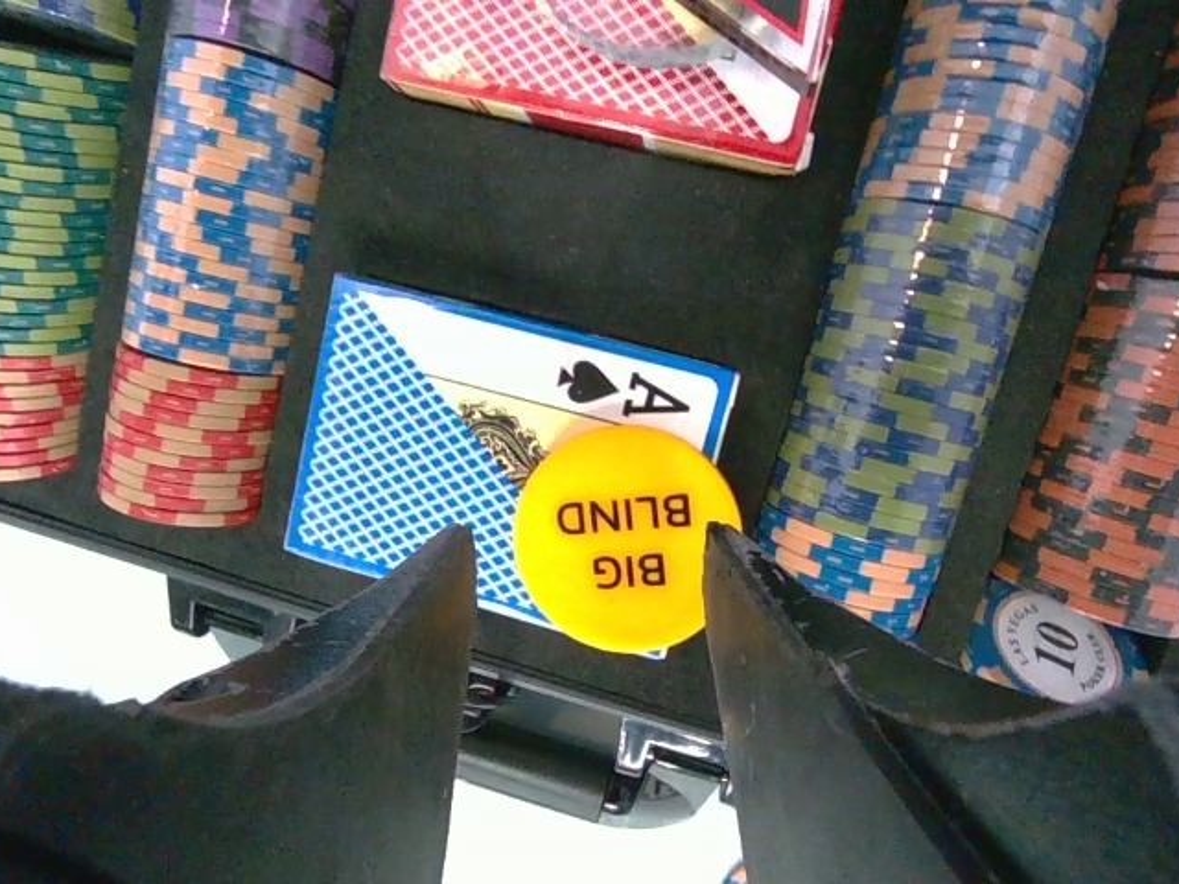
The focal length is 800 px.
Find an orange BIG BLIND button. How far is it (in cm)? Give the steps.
Pixel: (625, 538)
Opposite edges: (580, 641), (660, 429)
Span in the image = √((660 - 580)² + (641 - 429)²) = 227 px
Actual span ≈ 4.9 cm
Distance from the camera = focal length × actual span / span in the image = 800 × 4.9 / 227 = 17.3 cm
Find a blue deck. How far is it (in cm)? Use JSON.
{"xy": [413, 433], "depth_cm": 17.3}
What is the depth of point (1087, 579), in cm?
15.6
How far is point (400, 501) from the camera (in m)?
0.176
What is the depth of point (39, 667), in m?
0.267
